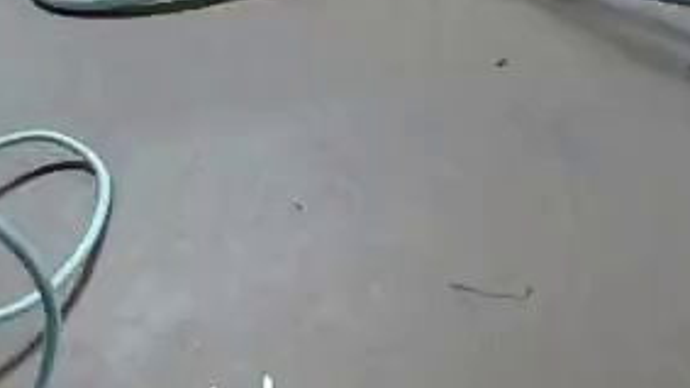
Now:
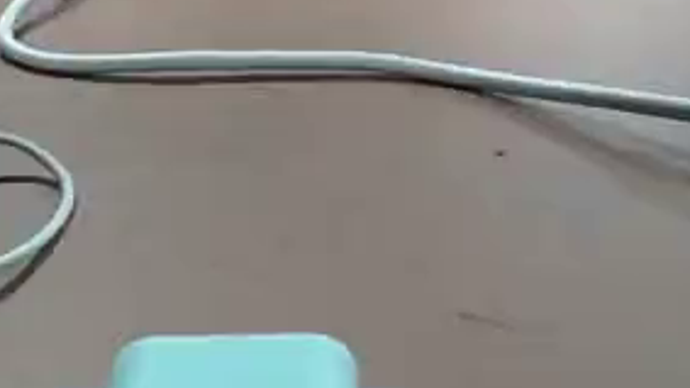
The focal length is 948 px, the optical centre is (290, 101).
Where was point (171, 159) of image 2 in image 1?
[198, 117]
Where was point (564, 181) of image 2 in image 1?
[566, 92]
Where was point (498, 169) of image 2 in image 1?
[503, 84]
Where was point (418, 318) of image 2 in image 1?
[419, 294]
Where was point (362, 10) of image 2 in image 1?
out of view
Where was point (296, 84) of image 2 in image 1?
out of view
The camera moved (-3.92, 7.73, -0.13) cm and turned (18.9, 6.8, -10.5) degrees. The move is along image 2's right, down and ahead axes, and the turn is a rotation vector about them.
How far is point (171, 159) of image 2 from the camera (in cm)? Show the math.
Match in image 1: (198, 117)
Lens distortion: small
Corrected for the turn = (198, 117) rotated by (-18.9, -6.8, 10.5) degrees = (41, 416)
Parallax in y = 416 − 159 = 257 px
Pixels from centre = 416 − 101 = 315 px
Depth = (focal length × move down − pixels from centre × move ahead) ÷ parallax = (948 × 7.73 − 315 × (-0.13)) ÷ 257 = (7328.04 − (-40.95)) ÷ 257 = 7368.99 ÷ 257 = 28.7 cm
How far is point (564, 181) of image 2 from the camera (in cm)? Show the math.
Match in image 1: (566, 92)
Lens distortion: small
Corrected for the turn = (566, 92) rotated by (-18.9, -6.8, 10.5) degrees = (428, 453)
Parallax in y = 453 − 181 = 272 px
Pixels from centre = 453 − 101 = 352 px
Depth = (focal length × move down − pixels from centre × move ahead) ÷ parallax = (948 × 7.73 − 352 × (-0.13)) ÷ 272 = (7328.04 − (-45.76)) ÷ 272 = 7373.8 ÷ 272 = 27.1 cm
